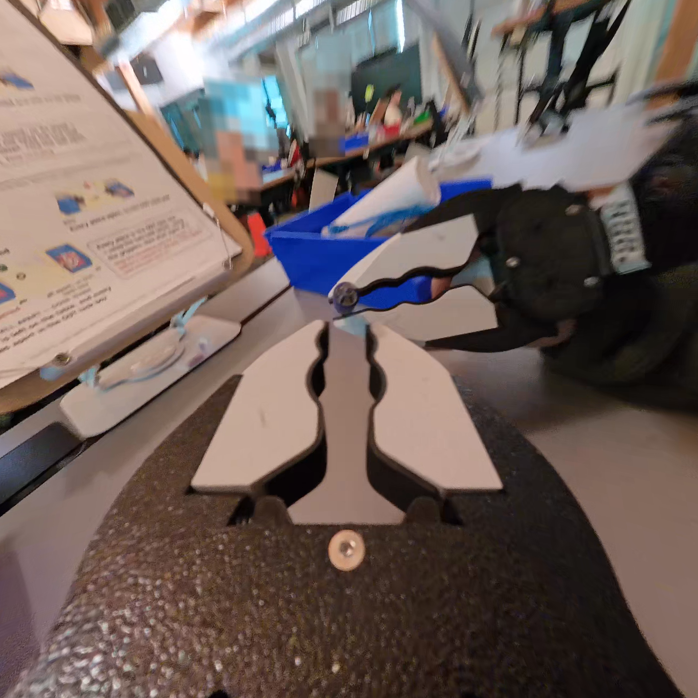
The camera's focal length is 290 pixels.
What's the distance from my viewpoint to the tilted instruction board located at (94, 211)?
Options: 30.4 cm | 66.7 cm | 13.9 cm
30.4 cm
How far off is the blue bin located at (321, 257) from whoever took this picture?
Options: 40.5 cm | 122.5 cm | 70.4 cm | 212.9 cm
40.5 cm
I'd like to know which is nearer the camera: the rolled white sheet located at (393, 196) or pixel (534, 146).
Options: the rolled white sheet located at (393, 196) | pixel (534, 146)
the rolled white sheet located at (393, 196)
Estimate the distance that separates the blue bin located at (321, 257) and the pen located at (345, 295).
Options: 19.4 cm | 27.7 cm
27.7 cm
